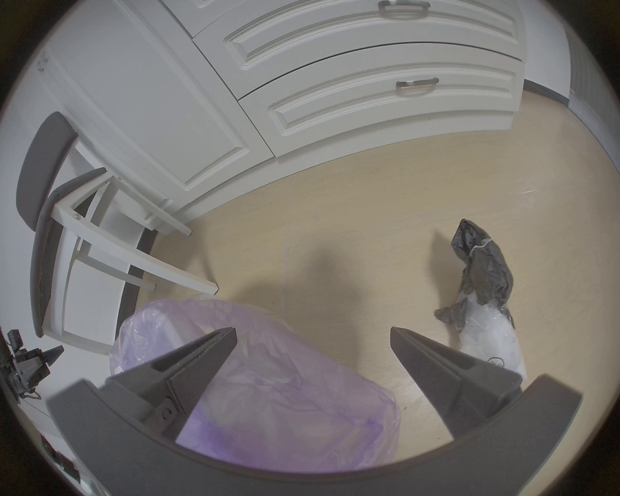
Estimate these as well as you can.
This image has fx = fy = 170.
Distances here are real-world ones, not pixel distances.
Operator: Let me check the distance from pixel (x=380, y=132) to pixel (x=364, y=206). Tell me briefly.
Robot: Approximately 0.231 m.
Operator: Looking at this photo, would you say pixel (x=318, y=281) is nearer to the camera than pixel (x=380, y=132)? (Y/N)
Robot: Y
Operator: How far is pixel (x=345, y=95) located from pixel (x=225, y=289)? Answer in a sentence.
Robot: My estimate is 0.550 m.
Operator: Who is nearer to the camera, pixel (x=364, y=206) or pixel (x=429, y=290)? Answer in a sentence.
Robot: It looks like pixel (x=429, y=290) is nearer.
